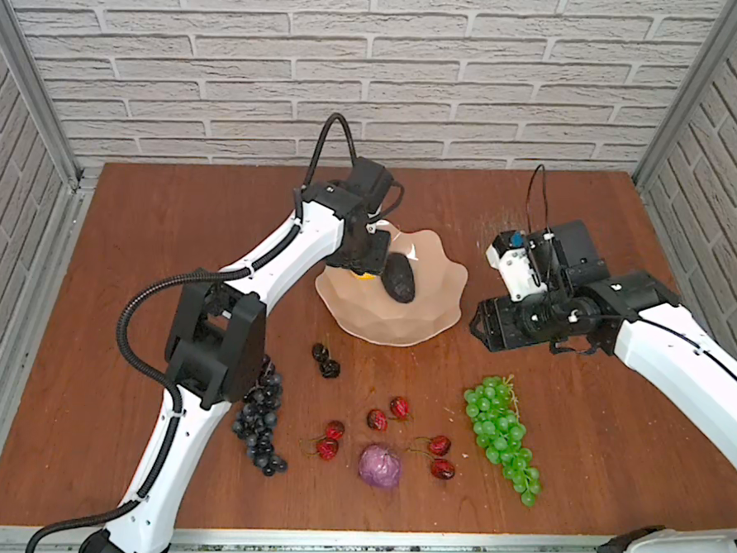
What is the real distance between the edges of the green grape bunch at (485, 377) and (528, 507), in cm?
18.1
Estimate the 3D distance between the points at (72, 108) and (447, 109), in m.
0.728
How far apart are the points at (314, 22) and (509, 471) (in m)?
0.775
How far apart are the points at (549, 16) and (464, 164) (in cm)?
34.6
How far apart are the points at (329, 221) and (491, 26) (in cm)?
52.9
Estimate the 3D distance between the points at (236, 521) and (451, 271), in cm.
51.5
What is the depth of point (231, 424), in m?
0.886
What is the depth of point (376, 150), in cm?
124.4
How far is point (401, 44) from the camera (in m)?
1.065
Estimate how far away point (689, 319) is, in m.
0.552
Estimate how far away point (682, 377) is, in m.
0.522
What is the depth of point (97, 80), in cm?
110.7
